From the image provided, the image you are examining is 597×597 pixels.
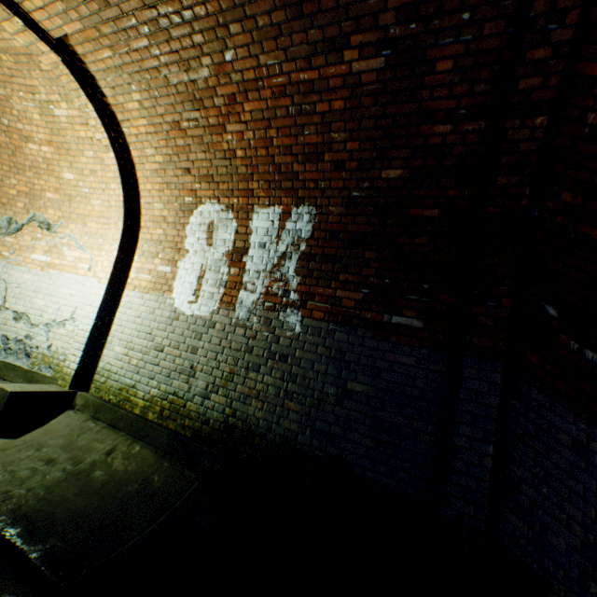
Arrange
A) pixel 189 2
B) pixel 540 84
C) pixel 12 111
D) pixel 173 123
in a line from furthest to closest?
pixel 12 111 → pixel 173 123 → pixel 189 2 → pixel 540 84

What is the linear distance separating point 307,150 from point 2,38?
401 cm

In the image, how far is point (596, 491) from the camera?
2.20 metres

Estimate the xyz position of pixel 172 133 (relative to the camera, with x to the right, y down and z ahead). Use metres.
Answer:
(-1.68, -2.18, 3.96)

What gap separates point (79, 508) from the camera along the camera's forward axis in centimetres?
264

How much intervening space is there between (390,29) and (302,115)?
1039 mm

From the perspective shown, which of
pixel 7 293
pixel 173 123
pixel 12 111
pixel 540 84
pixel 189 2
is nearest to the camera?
pixel 540 84

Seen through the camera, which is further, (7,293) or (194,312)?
(7,293)

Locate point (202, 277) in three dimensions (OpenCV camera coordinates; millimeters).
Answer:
(-1308, -287, 4082)

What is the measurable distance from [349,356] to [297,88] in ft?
9.19

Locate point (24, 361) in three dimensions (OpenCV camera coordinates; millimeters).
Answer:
(-4428, 1018, 4828)

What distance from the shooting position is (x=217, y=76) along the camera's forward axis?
3268mm

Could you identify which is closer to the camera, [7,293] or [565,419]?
[565,419]

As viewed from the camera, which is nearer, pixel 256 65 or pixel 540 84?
pixel 540 84

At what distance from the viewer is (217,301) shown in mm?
3902

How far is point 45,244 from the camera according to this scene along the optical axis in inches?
207

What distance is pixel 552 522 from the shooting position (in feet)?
7.36

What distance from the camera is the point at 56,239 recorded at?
5.24 metres

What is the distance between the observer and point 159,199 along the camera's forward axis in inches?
176

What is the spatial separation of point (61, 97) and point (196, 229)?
8.92 feet

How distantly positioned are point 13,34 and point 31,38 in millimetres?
204

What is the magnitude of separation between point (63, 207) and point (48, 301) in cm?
166

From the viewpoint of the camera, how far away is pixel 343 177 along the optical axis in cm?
326
